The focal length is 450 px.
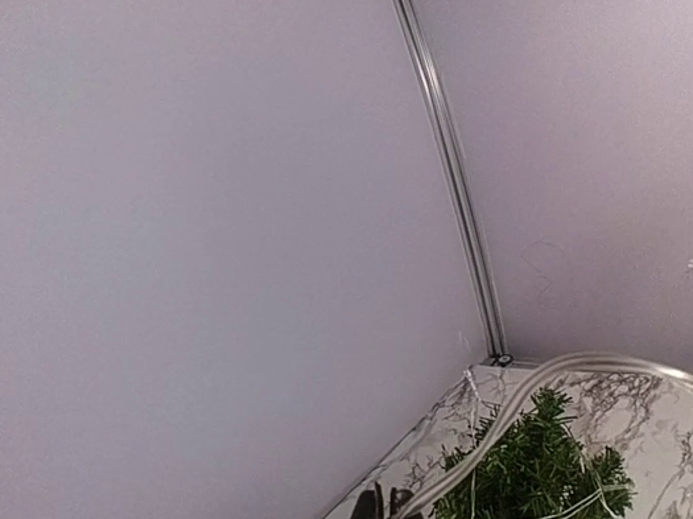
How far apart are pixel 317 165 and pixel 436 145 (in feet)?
1.055

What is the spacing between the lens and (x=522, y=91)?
2.464 ft

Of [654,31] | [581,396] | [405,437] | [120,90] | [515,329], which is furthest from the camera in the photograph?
[515,329]

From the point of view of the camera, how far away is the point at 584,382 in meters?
0.735

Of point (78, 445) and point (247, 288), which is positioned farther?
point (247, 288)

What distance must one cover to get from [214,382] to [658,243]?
761 millimetres

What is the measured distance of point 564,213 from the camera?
2.563 ft

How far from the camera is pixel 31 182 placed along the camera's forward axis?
1.348 ft

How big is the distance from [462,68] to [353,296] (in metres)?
0.505

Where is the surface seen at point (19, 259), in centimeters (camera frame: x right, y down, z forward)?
(-36.0, -0.4, 40.1)

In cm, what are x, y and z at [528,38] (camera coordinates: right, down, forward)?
(32.4, -40.7, 70.0)

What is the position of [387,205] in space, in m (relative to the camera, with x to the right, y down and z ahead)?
(0.072, -0.096, 0.788)

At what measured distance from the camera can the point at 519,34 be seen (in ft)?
2.328

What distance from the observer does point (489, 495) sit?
0.296 meters

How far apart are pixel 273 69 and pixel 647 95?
608 millimetres

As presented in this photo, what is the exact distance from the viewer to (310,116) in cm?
68.1

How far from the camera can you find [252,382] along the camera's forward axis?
590 millimetres

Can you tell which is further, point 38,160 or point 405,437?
point 405,437

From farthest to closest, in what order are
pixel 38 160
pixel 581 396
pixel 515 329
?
pixel 515 329, pixel 581 396, pixel 38 160

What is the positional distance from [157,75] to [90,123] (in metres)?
0.111

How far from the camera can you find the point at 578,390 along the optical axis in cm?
71.8

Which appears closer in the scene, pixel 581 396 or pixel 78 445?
pixel 78 445

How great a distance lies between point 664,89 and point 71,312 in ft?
2.958
